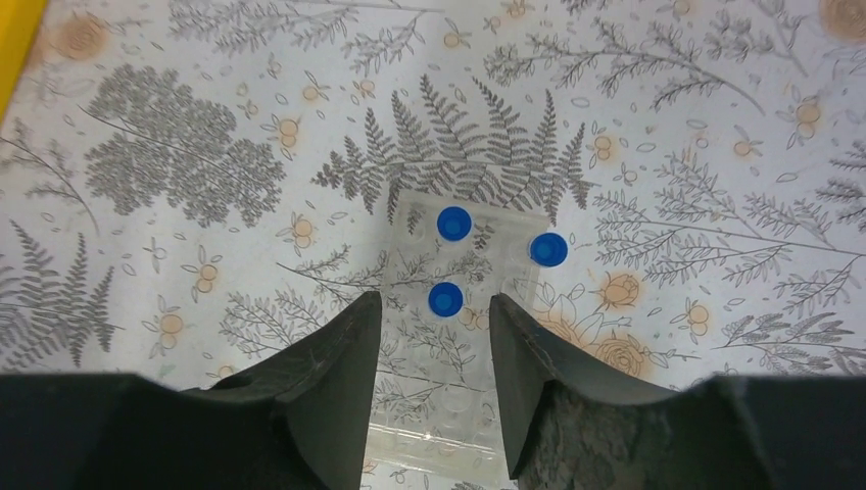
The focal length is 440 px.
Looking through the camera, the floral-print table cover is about 25.9 cm away.
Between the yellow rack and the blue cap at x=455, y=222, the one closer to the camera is the blue cap.
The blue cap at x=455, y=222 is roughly 1.3 cm across.
